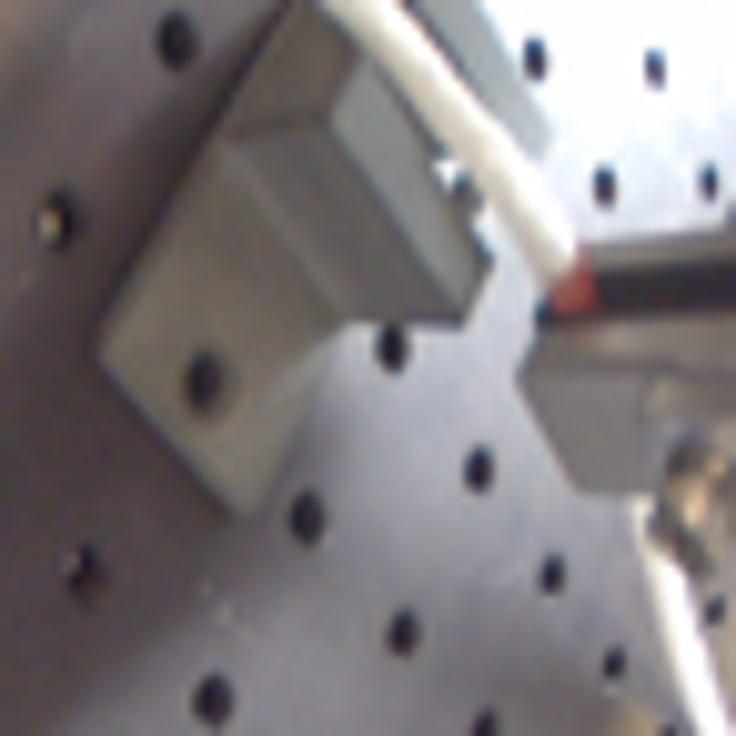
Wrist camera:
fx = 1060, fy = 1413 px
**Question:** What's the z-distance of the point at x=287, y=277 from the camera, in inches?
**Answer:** 5.8

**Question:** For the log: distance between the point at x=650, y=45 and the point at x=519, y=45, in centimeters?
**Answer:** 3.8

